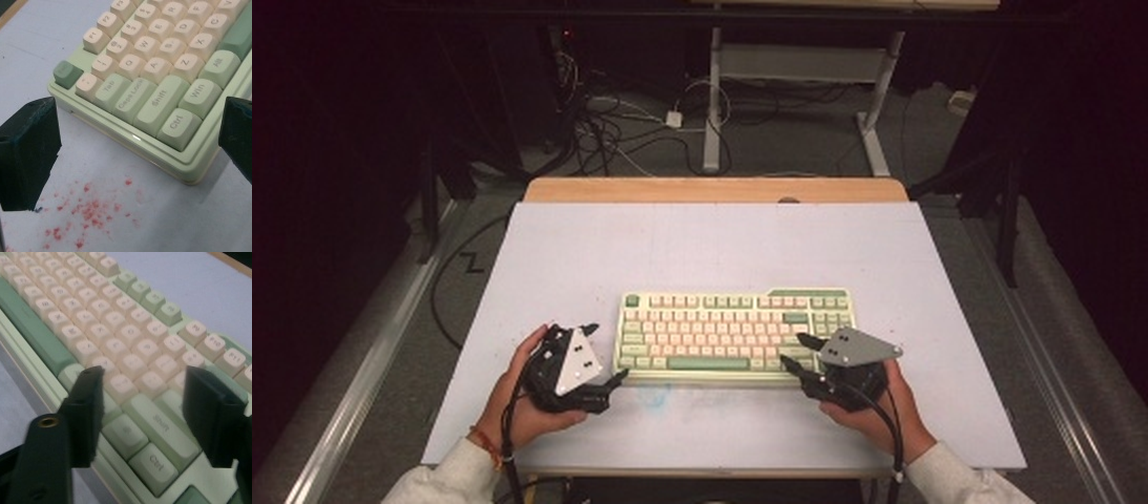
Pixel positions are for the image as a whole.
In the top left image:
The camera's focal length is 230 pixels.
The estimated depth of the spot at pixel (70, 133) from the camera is twenty centimetres.
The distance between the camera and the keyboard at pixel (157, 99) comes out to fourteen centimetres.
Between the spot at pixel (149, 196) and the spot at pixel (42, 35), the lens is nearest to the spot at pixel (149, 196).
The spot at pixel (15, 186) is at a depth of eight centimetres.
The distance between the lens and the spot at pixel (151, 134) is fourteen centimetres.
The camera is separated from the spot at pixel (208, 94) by thirteen centimetres.
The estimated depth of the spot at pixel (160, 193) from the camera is fourteen centimetres.
